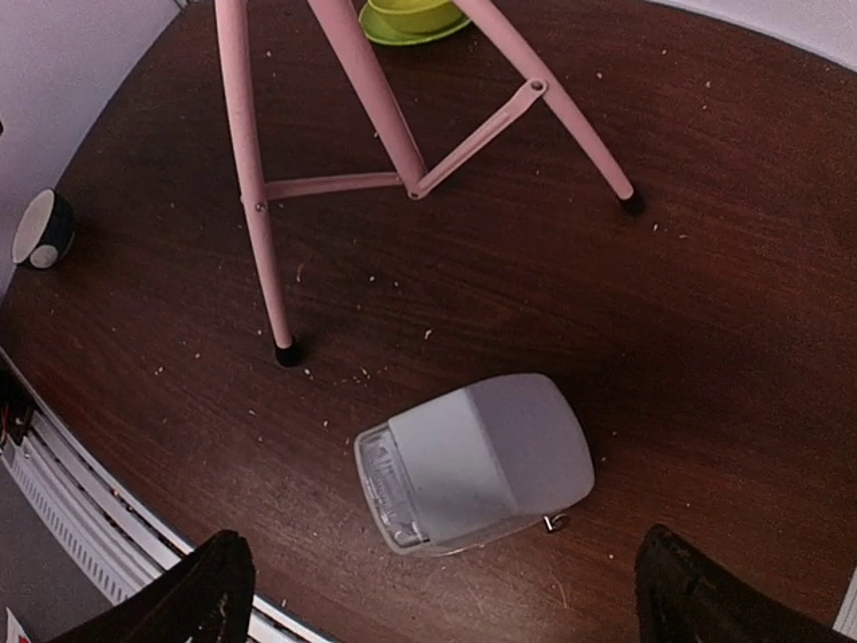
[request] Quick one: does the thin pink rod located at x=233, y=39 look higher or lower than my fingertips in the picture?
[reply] Higher.
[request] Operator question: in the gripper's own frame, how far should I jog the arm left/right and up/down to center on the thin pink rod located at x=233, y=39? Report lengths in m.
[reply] 0.089 m to the left / 0.134 m up.
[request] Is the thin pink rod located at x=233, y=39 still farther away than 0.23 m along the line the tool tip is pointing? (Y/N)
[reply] N.
